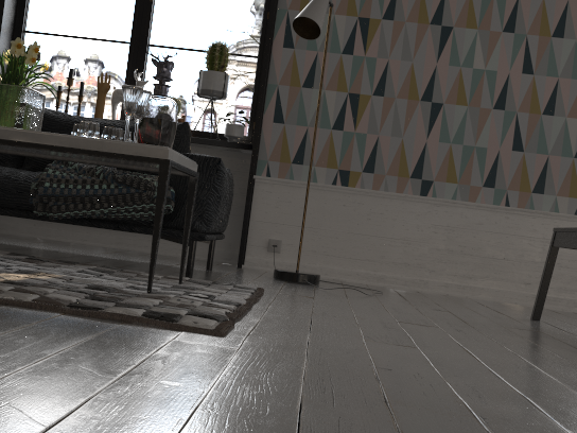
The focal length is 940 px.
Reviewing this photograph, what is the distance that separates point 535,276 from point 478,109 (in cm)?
109

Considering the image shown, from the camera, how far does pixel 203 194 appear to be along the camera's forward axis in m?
4.38

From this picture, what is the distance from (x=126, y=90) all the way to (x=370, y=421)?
6.96 ft

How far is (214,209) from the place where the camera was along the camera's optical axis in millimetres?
4459

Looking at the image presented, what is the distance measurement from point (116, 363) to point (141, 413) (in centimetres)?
41

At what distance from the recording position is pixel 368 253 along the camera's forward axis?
19.6ft

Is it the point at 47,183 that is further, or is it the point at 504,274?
the point at 504,274

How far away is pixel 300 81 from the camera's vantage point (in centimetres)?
602

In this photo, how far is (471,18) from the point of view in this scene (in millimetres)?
5992

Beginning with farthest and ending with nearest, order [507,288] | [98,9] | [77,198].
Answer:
[98,9] → [507,288] → [77,198]

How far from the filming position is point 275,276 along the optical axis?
16.9ft

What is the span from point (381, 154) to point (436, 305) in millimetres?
1453

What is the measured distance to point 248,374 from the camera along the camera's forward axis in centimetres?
183

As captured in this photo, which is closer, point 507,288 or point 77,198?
point 77,198

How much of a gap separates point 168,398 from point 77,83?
37249 mm

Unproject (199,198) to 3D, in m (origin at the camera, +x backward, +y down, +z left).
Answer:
(-4.37, -0.08, 0.42)

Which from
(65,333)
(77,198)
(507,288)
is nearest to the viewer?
(65,333)

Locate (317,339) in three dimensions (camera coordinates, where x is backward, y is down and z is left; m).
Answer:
(-2.62, 0.34, -0.08)

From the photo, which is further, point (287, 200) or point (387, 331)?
point (287, 200)

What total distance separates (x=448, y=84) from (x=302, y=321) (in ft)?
10.9

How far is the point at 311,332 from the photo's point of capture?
277cm

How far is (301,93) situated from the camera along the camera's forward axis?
19.8 ft

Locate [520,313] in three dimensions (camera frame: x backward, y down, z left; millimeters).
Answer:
(-5046, 511, -1215)
